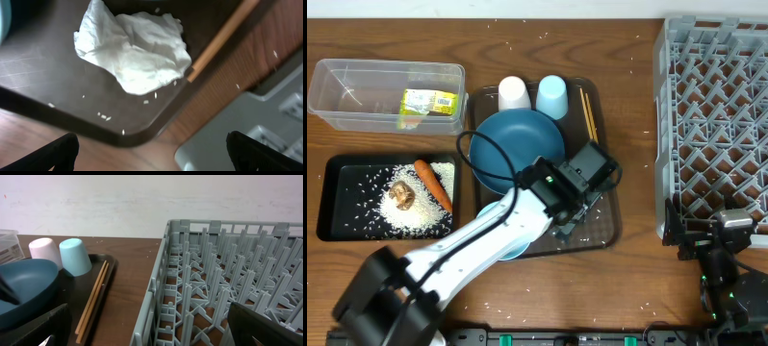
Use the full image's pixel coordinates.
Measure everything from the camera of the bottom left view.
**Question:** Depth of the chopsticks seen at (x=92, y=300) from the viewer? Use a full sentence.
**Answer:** The camera sees the chopsticks seen at (x=92, y=300) at a depth of 0.321 m.

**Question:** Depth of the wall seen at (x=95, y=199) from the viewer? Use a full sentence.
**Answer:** The camera sees the wall seen at (x=95, y=199) at a depth of 0.581 m.

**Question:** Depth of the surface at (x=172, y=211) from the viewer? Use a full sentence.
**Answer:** The camera sees the surface at (x=172, y=211) at a depth of 0.560 m.

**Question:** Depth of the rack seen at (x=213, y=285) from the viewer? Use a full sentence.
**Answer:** The camera sees the rack seen at (x=213, y=285) at a depth of 0.287 m.

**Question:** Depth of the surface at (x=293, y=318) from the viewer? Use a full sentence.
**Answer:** The camera sees the surface at (x=293, y=318) at a depth of 0.243 m.

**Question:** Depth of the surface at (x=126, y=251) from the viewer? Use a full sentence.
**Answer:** The camera sees the surface at (x=126, y=251) at a depth of 0.533 m.

